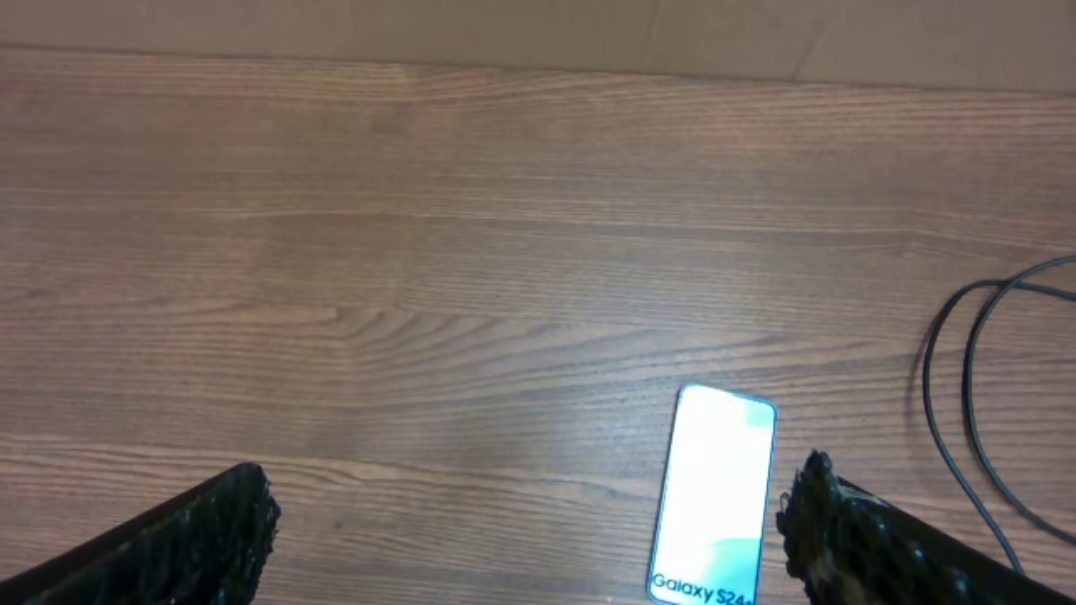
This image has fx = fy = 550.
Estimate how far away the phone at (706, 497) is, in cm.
39.5
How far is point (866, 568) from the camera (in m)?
0.077
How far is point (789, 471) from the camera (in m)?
0.414
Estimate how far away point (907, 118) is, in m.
0.508
